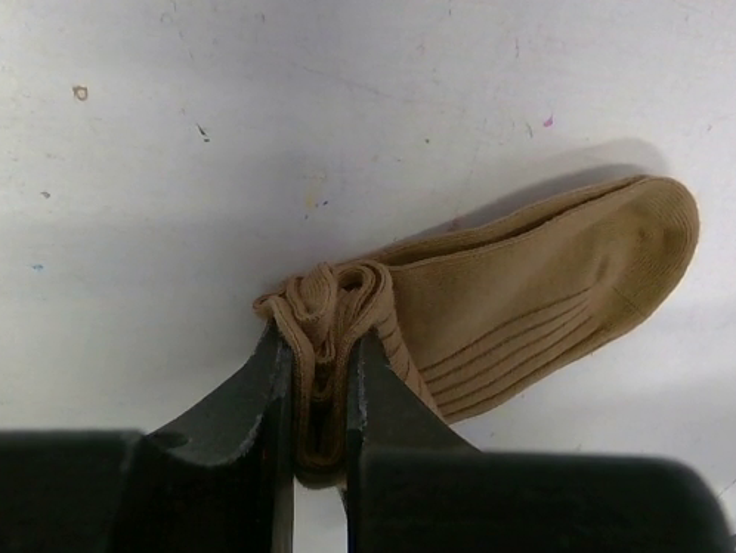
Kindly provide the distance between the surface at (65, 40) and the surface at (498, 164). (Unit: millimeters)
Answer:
Close to 114 millimeters.
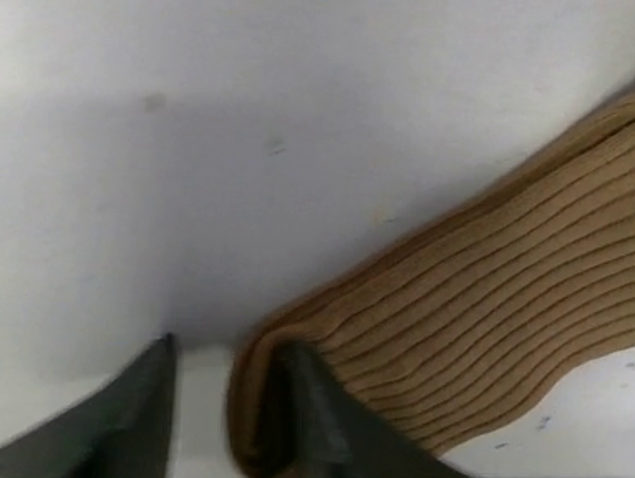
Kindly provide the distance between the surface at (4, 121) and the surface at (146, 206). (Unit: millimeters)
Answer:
Close to 30 millimeters.
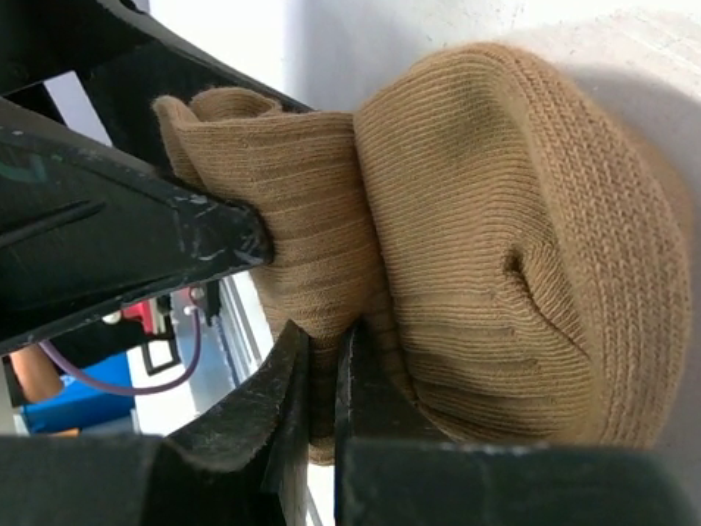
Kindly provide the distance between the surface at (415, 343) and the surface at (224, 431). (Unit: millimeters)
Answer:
Close to 66 millimeters.
